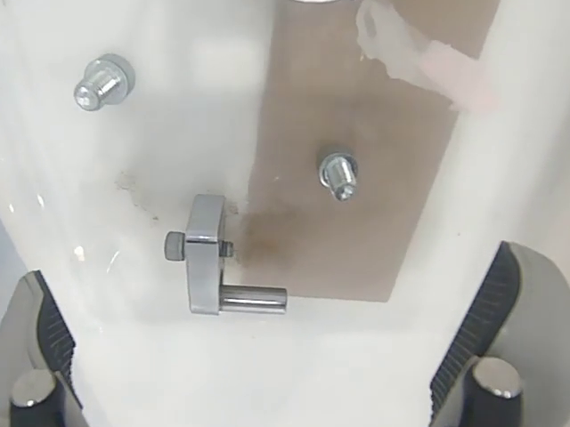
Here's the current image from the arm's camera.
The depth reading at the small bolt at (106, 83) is 11.8 centimetres.
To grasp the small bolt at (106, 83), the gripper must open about 1.3 centimetres.
